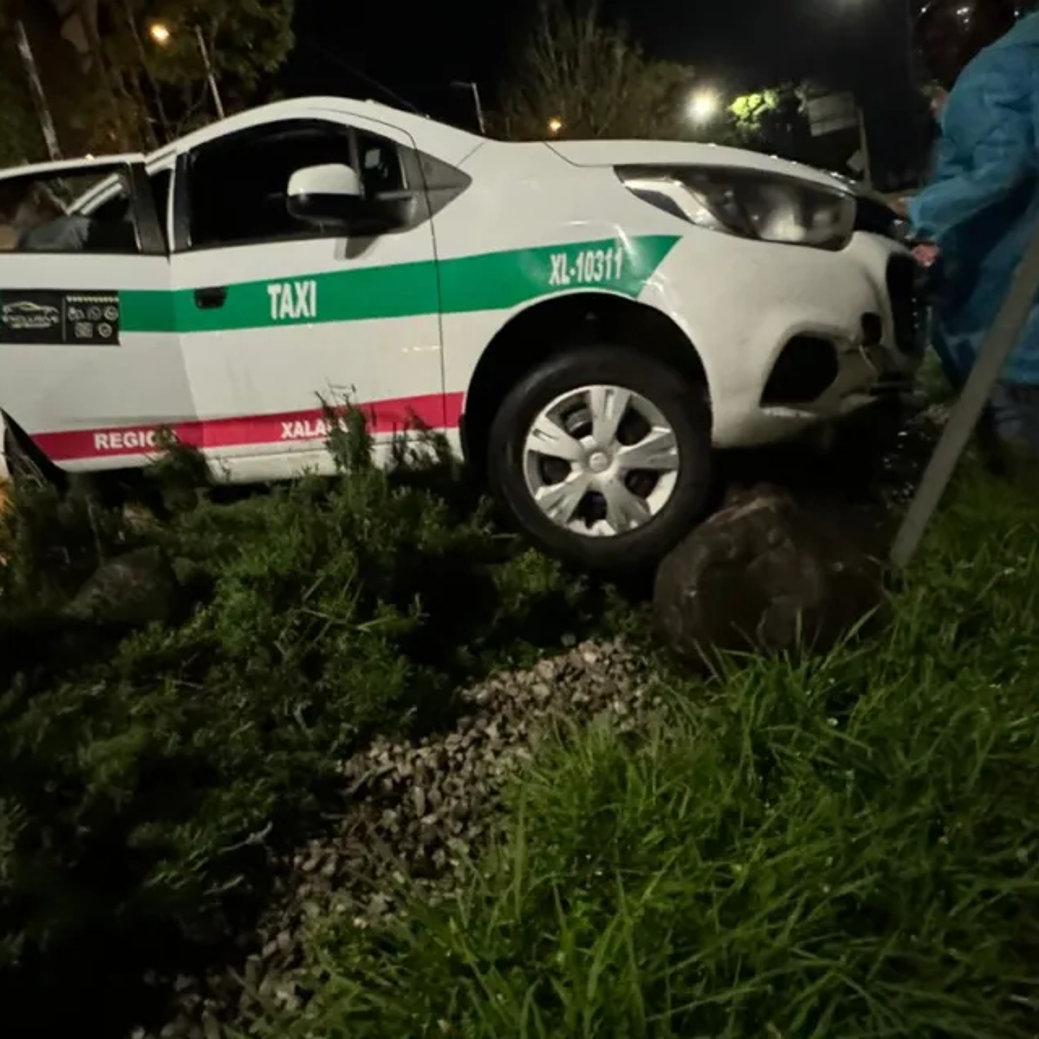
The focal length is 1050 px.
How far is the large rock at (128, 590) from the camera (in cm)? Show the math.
Edges: (63, 611), (178, 586)
True span ≈ 36.3 cm
Span in the image = √((178 - 63)² + (611 - 586)²) = 118 px
Depth = focal length × true span / span in the image = 1050 × 36.3 / 118 = 323.0 cm
